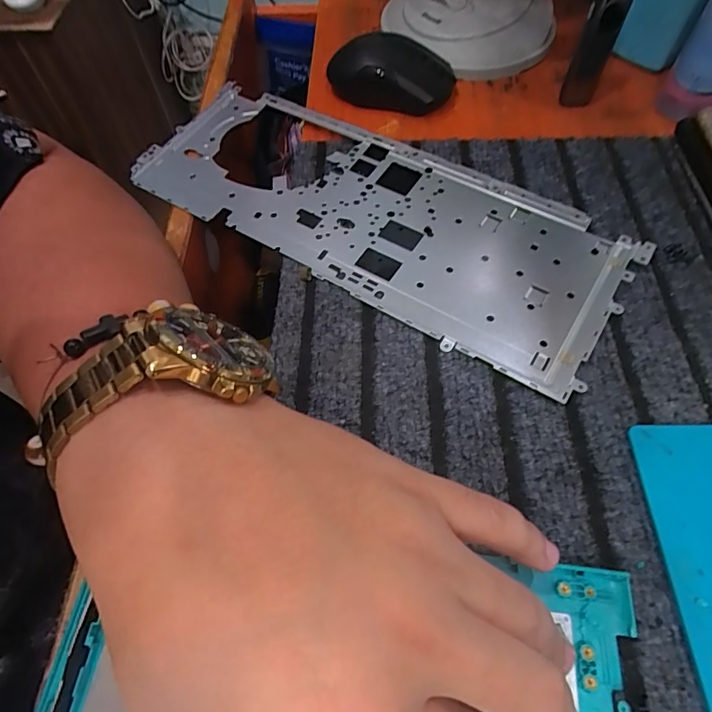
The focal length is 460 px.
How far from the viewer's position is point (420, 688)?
0.397 feet

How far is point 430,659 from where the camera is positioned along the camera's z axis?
0.398ft

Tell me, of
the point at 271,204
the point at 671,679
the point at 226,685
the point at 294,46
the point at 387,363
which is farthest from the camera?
the point at 294,46

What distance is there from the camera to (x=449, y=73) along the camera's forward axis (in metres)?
0.38

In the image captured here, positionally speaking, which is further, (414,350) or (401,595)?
(414,350)

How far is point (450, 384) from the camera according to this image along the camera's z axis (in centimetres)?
24.9

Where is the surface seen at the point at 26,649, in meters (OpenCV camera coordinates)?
(-0.172, 0.153, 0.242)

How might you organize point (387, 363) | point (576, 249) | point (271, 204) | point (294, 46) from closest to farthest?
point (387, 363)
point (576, 249)
point (271, 204)
point (294, 46)

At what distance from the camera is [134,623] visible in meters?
0.12

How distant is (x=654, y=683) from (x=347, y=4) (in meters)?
0.61

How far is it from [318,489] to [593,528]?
15.0 cm

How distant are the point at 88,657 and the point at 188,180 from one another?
0.30 metres

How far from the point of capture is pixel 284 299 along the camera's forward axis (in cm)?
28.3

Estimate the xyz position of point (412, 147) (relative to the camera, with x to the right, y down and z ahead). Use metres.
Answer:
(0.042, -0.156, 0.347)

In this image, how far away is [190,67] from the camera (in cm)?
127.9

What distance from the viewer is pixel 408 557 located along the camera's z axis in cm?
13.2

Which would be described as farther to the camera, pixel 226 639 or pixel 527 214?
pixel 527 214

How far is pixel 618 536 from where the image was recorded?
210 mm

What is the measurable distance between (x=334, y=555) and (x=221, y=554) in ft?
0.09

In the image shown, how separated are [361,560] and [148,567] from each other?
53 millimetres

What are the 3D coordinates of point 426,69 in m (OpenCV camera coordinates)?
(0.054, -0.219, 0.354)

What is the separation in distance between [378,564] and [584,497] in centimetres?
13.9

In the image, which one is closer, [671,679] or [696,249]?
[671,679]
